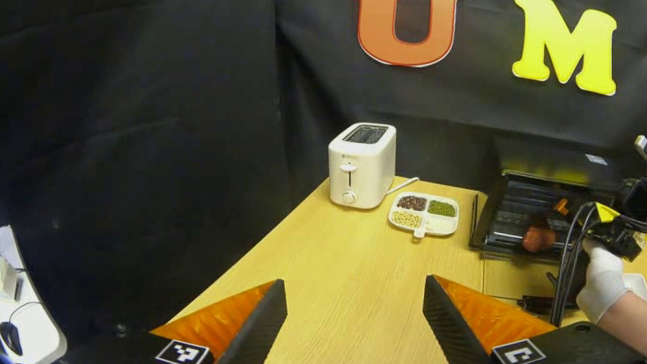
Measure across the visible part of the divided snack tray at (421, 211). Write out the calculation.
True size ≈ 15.1 cm
Opposite edges: (390, 209), (457, 222)
Size in pixels = √((457 - 390)² + (222 - 209)²) = 68 px
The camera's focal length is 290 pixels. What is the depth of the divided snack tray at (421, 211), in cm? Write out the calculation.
Distance = focal length · true size / size in pixels = 290 · 15.1 / 68 = 64.4 cm
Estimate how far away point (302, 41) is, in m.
0.749
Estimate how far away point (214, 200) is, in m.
0.769
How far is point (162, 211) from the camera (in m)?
0.657
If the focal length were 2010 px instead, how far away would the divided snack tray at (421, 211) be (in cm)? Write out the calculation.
Distance = focal length · true size / size in pixels = 2010 · 15.1 / 68 = 446.3 cm
